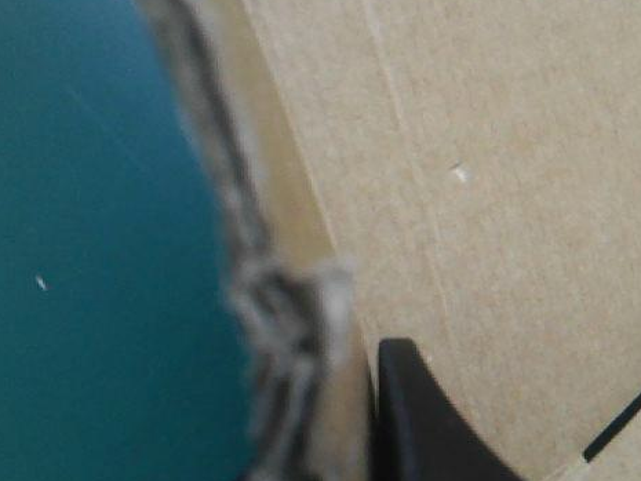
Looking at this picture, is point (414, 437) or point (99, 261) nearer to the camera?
point (414, 437)

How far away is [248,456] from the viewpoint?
0.279m

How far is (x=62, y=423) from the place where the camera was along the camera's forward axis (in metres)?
0.282

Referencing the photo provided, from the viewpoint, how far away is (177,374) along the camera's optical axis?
0.277m

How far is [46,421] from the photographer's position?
0.282 meters

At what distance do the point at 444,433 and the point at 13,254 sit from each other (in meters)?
0.236

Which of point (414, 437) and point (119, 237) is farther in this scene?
point (119, 237)

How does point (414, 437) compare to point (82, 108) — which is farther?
point (82, 108)

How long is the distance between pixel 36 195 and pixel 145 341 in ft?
0.232

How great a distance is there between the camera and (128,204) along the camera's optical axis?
0.271 m

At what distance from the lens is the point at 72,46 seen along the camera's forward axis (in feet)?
0.869

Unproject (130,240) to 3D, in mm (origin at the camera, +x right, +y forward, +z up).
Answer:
(-74, 273, 0)

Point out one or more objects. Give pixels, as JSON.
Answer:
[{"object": "box floor", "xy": [547, 190]}]

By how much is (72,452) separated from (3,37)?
0.163 meters

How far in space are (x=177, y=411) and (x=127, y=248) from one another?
0.067m

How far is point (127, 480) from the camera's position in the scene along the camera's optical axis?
0.927 feet

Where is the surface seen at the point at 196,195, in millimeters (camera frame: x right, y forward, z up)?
(-48, 268, 18)

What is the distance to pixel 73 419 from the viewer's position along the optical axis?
28.2 cm
